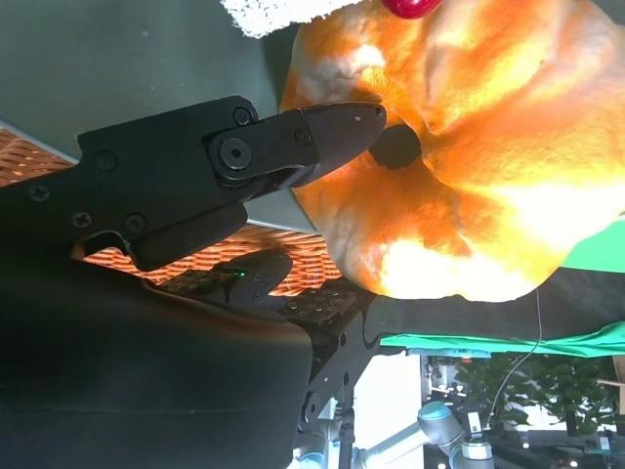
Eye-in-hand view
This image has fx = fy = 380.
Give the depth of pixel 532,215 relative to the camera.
around 9.7 cm
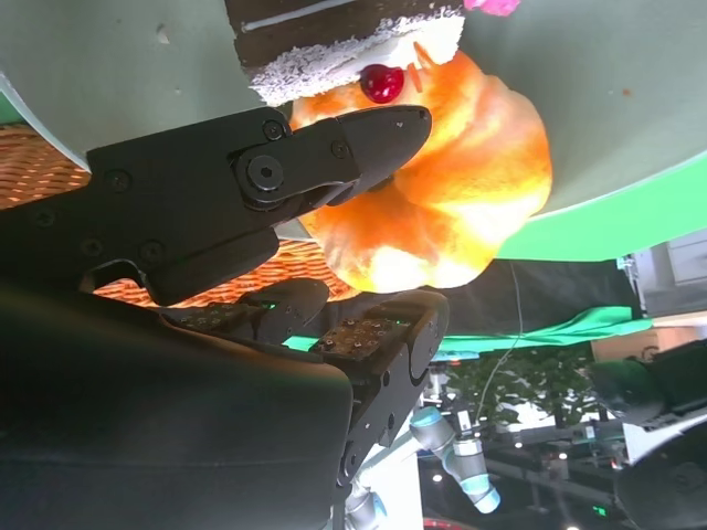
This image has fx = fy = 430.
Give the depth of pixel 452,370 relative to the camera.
around 442.9 cm
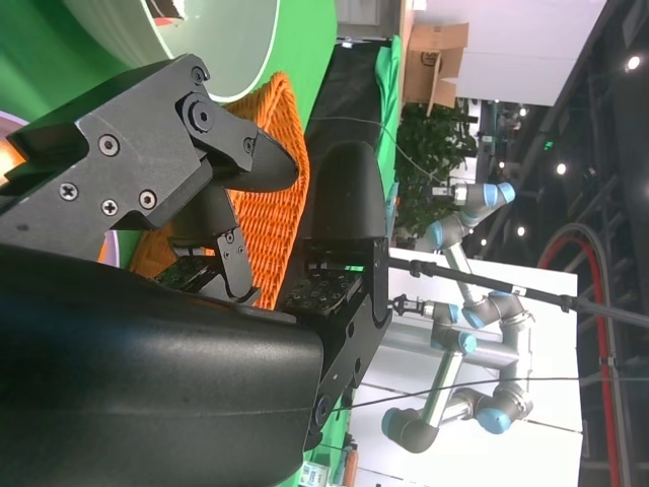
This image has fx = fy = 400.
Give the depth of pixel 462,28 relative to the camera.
around 221.9 cm
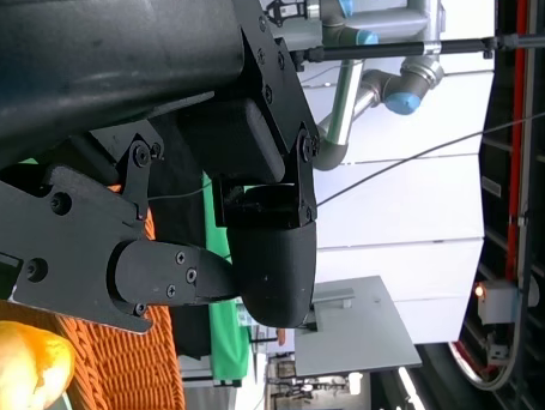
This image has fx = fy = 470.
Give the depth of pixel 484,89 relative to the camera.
around 200.9 cm
